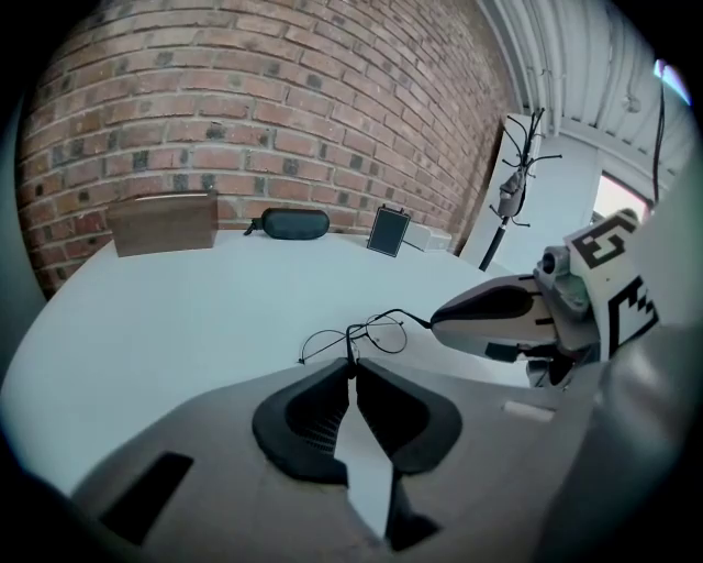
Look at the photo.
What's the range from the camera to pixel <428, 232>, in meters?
0.586 meters
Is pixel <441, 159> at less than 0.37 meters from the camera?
No
